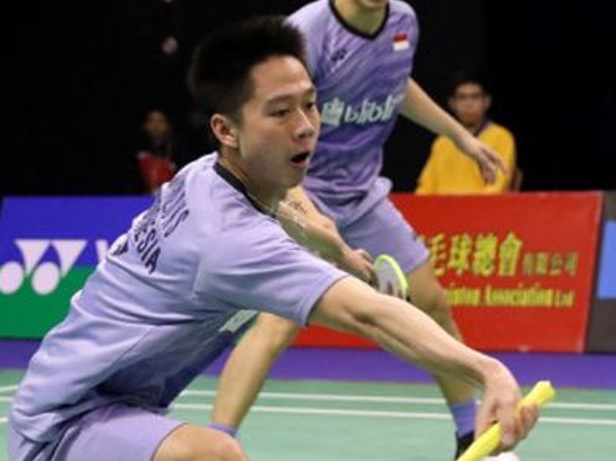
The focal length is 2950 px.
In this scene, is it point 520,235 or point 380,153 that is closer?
point 380,153

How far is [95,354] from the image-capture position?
6041mm

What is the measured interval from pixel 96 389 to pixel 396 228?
165 inches

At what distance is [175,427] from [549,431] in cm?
579

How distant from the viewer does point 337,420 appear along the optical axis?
40.2ft

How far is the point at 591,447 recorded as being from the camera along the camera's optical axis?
10.9 meters

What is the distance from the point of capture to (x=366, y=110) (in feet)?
32.7

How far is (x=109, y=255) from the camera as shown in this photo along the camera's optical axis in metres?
6.25

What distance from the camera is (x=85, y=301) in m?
6.20

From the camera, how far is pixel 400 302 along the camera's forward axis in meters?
5.40

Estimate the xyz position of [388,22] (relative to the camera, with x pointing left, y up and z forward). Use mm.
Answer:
(-271, 701, 9969)

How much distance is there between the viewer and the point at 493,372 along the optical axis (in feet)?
16.7

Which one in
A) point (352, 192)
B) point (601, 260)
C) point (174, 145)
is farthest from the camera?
point (174, 145)

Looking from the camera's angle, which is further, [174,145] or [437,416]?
[174,145]

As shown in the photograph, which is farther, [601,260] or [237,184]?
[601,260]

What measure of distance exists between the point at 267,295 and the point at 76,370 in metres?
0.68

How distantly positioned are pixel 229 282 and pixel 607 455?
17.0ft

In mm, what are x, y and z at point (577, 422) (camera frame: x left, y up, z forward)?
(-1093, -780, 12001)

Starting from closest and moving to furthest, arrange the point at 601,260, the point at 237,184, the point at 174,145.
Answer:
the point at 237,184 < the point at 601,260 < the point at 174,145

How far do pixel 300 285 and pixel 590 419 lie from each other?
6802 millimetres

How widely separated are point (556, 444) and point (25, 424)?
16.8ft

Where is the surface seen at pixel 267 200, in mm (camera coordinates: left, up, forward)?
(83, 61, 5975)

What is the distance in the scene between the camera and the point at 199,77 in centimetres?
598
